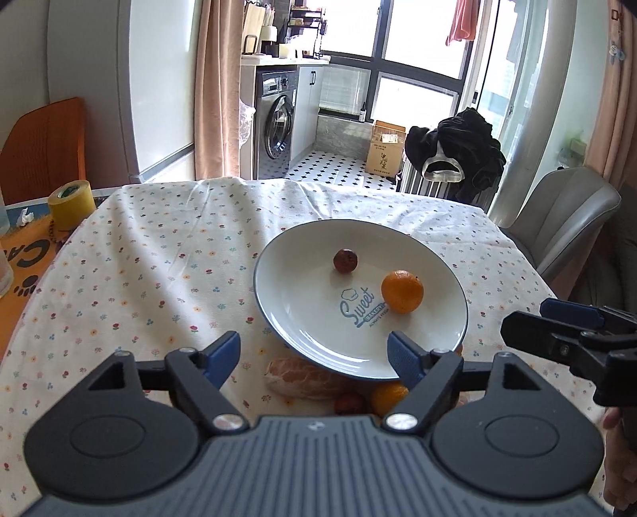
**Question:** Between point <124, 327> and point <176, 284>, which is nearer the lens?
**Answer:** point <124, 327>

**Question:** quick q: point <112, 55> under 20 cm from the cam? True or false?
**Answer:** false

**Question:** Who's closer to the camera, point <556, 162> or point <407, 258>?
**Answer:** point <407, 258>

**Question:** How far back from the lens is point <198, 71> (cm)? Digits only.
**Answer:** 86.7

